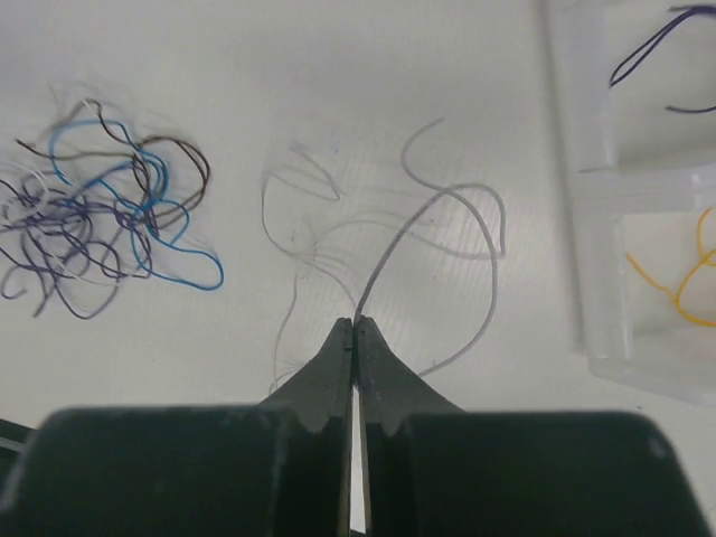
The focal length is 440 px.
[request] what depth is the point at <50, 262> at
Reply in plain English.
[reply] It's about 13.6 inches away.
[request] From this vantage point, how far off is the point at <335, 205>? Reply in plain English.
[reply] Its depth is about 12.3 inches.
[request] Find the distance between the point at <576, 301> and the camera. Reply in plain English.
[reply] 12.1 inches or so.
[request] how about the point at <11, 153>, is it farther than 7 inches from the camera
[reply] yes
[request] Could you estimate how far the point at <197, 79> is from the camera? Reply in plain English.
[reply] 11.9 inches.
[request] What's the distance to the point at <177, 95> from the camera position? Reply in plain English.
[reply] Somewhere near 12.1 inches.
